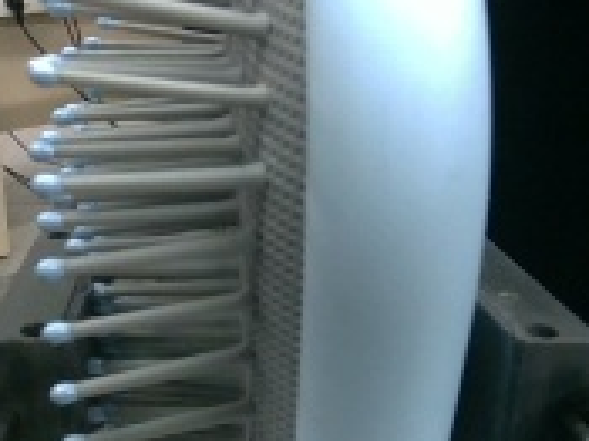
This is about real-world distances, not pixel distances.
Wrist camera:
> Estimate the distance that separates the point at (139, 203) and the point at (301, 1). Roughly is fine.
Roughly 3 centimetres.
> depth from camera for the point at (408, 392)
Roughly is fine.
About 7 centimetres.
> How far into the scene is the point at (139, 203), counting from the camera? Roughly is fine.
Around 8 centimetres.
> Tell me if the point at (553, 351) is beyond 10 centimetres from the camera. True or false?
False.
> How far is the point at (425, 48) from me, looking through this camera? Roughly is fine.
It's about 6 centimetres away.
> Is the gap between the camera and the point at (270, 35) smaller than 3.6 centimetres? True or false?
False.
